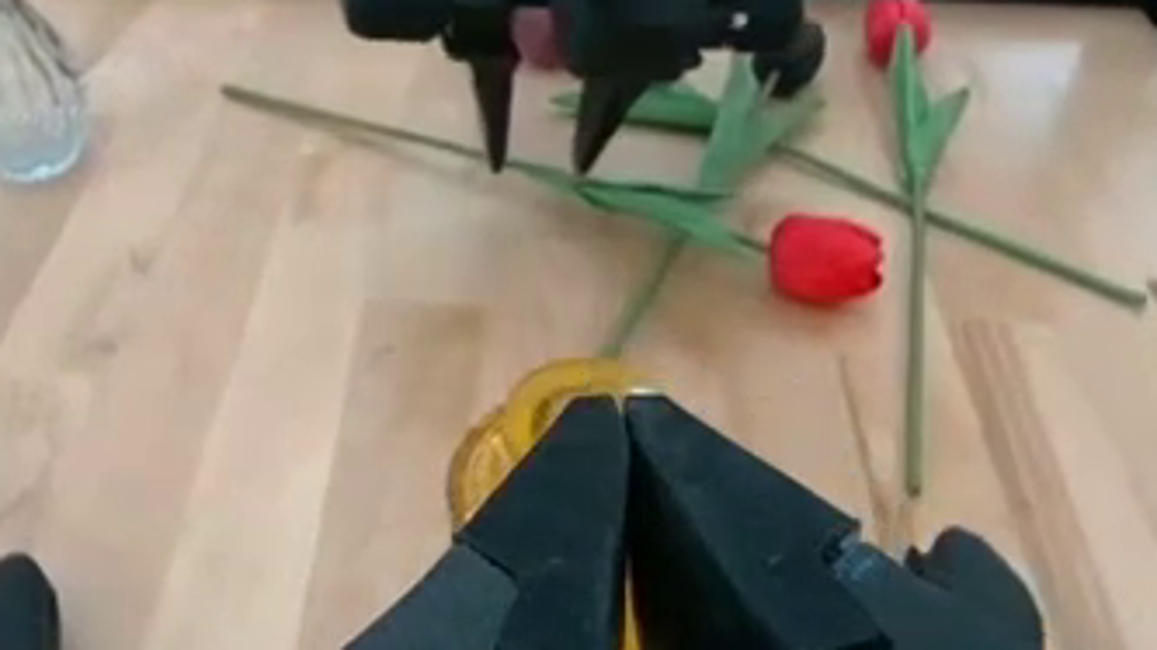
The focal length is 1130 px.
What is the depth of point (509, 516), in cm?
7.9
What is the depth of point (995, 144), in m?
0.556
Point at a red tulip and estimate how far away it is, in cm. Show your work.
Pixel: (828, 248)
Edge pixels: (769, 260), (880, 260)
Span in the image = 880 - 769 = 111 px
Actual span: about 4.4 cm
Distance from the camera = focal length * actual span / span in the image = 1130 * 4.4 / 111 = 44.8 cm
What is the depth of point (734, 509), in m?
0.080
